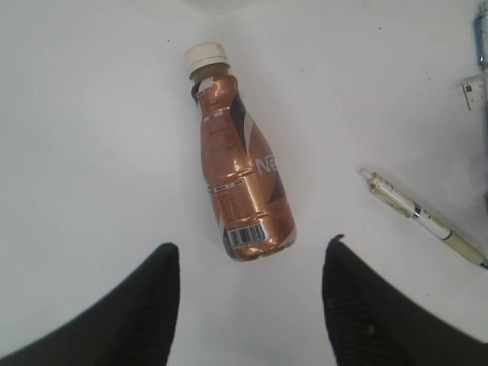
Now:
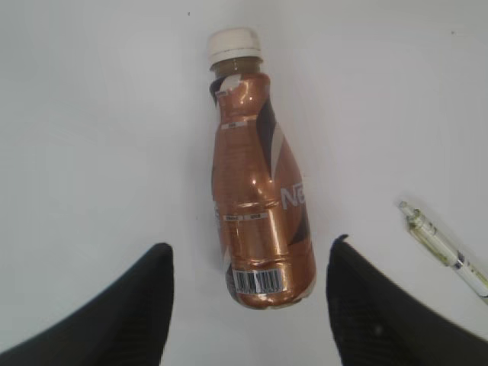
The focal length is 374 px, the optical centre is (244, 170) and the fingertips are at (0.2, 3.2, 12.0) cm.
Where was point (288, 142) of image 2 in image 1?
[257, 125]
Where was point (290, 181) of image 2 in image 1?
[262, 153]
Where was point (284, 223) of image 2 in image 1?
[261, 185]
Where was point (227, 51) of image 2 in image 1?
[200, 61]
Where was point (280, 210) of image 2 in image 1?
[257, 176]
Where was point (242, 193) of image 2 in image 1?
[225, 166]
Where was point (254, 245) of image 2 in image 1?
[240, 207]
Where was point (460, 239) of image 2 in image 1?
[413, 190]
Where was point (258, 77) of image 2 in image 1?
[227, 77]
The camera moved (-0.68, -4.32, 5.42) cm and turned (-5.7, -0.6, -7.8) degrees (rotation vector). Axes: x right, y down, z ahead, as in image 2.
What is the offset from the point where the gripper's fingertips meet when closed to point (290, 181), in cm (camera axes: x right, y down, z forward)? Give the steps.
Match in image 1: (262, 153)
Lens distortion: small
With the camera's turn undone = (262, 153) rotated by (5.7, 0.6, 7.8) degrees = (271, 118)
Disparity in y = 118 - 181 = -63 px
Pixels from centre = 118 - 170 = -52 px
Depth = (focal length * move down - pixels from centre * move ahead) / disparity = (374 * (-4.32) - (-52) * 5.42) / (-63) = (-1615.68 - (-281.84)) / (-63) = -1333.84 / (-63) = 21.2 cm
Right of the camera = (x - centre x) * depth / focal length = (290 - 244) * 21.2 / 374 = 2.6 cm
Down from the camera = (y - centre y) * depth / focal length = (181 - 170) * 21.2 / 374 = 0.6 cm
Offset = (right, down, depth) - fingertips = (2.6, 0.6, 21.2) - (0.2, 3.2, 12.0) = (2.4, -2.6, 9.2) cm
Would closing now pinch that exact spot? no
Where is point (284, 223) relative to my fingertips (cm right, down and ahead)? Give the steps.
Match in image 1: (261, 185)
Lens distortion: small
With the camera's turn undone = (261, 185) rotated by (5.7, 0.6, 7.8) degrees = (265, 150)
Disparity in y = 150 - 223 = -73 px
Pixels from centre = 150 - 170 = -20 px
Depth = (focal length * move down - pixels from centre * move ahead) / disparity = (374 * (-4.32) - (-20) * 5.42) / (-73) = (-1615.68 - (-108.4)) / (-73) = -1507.28 / (-73) = 20.6 cm
Right of the camera = (x - centre x) * depth / focal length = (284 - 244) * 20.6 / 374 = 2.2 cm
Down from the camera = (y - centre y) * depth / focal length = (223 - 170) * 20.6 / 374 = 2.9 cm
Offset = (right, down, depth) - fingertips = (2.2, 2.9, 20.6) - (0.2, 3.2, 12.0) = (2.0, -0.3, 8.6) cm
Would closing now pinch that exact spot? no
